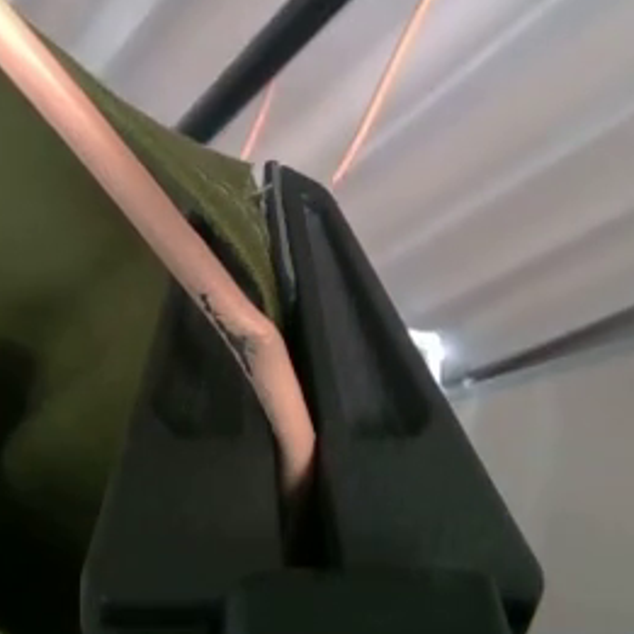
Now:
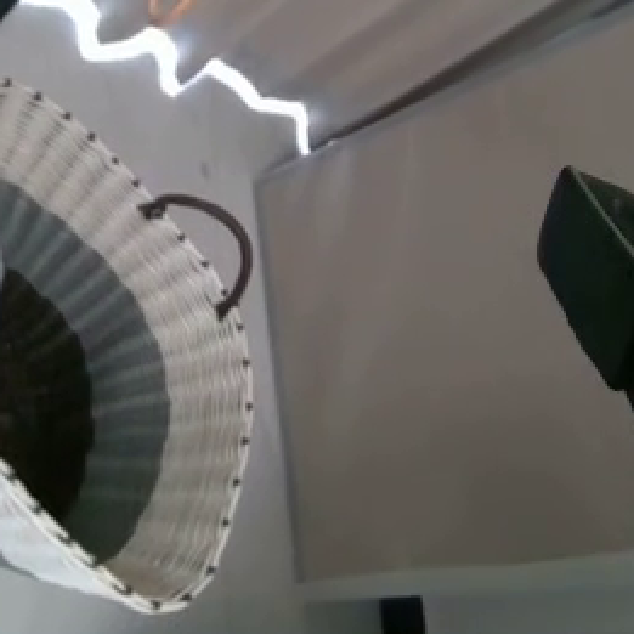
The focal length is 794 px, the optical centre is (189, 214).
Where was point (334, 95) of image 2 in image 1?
[471, 333]
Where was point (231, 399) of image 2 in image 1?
out of view
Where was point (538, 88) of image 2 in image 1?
out of view
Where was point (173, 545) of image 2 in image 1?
out of view
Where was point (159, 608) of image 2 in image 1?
out of view
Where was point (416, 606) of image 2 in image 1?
out of view
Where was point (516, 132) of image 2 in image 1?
out of view
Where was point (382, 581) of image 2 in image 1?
out of view
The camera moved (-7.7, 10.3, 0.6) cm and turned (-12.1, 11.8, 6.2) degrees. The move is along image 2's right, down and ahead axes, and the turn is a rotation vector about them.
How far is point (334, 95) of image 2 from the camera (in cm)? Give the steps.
Same point in image 1: (471, 333)
Lens distortion: small
Corrected for the turn = (471, 333) rotated by (12.1, -11.8, -6.2) degrees = (297, 142)
Disparity in y = 142 - 95 = 47 px
Pixels from centre = 142 - 214 = -72 px
Depth = (focal length × move down - pixels from centre × move ahead) / disparity = (794 × 10.3 - (-72) × 0.6) / 47 = (8178.2 - (-43.2)) / 47 = 8221.4 / 47 = 174.9 cm
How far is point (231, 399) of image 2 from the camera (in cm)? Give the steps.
Same point in image 1: out of view, so can't triangulate
Depth by eye ≈ 84.5 cm
